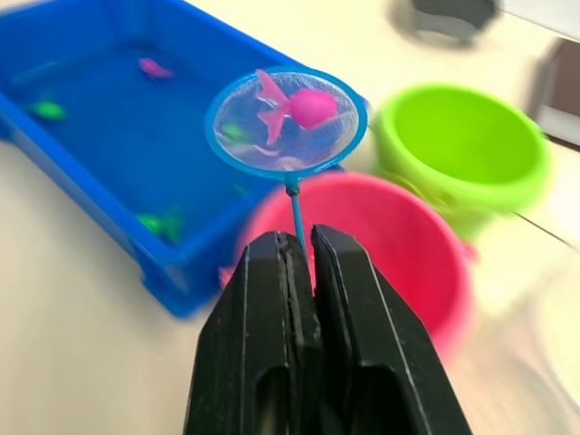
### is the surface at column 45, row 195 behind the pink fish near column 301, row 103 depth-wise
yes

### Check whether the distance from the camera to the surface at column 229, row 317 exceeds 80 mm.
no

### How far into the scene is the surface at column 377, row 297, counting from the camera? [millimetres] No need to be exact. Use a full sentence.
Relative to the camera, the surface at column 377, row 297 sits at a depth of 66 mm.

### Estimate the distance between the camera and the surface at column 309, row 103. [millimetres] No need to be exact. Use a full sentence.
The distance between the camera and the surface at column 309, row 103 comes out to 179 mm.

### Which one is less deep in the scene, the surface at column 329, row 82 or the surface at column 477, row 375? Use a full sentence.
The surface at column 329, row 82 and the surface at column 477, row 375 differ in depth, and the closer of them is the surface at column 329, row 82.

